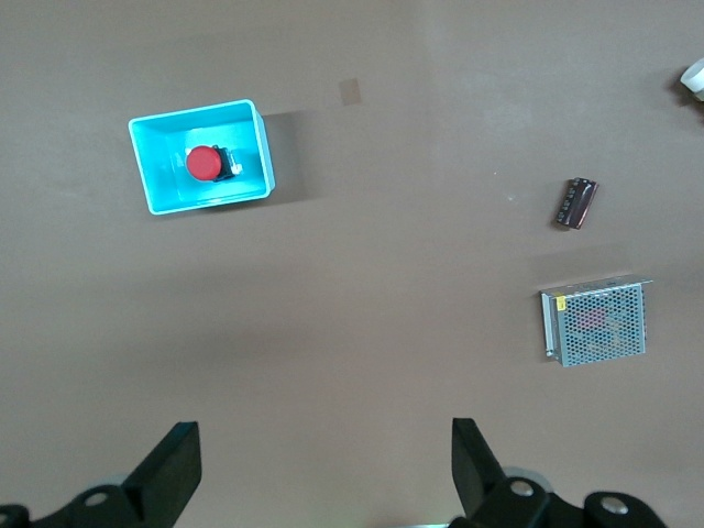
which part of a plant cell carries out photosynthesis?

the chloroplast

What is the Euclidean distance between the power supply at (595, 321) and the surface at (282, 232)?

The distance is about 42.8 centimeters.

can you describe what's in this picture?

a gripper's two black fingers reach in over a plain greyish-beige surface with a few scattered things on it, including a bright blue tray holding a red-topped part, a perforated metal case and a small dark item.

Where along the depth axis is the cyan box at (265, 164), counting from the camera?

Roughly 48.5 centimeters from the viewpoint.

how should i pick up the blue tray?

keep it level so nothing tips out

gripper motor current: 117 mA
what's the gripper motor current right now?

117 mA

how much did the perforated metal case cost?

can't tell from a photo

